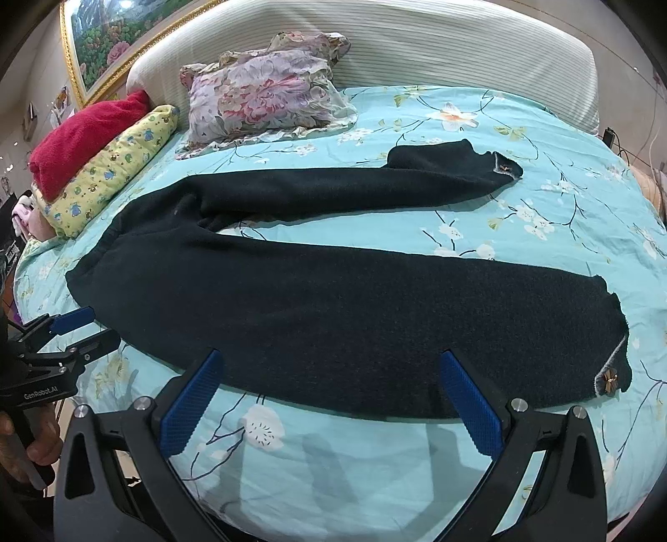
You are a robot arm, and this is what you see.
The range from the camera to the spot at (199, 272) is 240 mm.
The distance between the lens and the spot at (477, 147) is 302 mm.
Relative to the camera, the spot at (425, 67) sits at a depth of 395 mm.
The camera sees the spot at (270, 269) at a depth of 223 mm.
In camera coordinates, the spot at (285, 358) has a depth of 169 mm.
Between the spot at (407, 126) and the spot at (472, 347), the more distant from the lens is the spot at (407, 126).
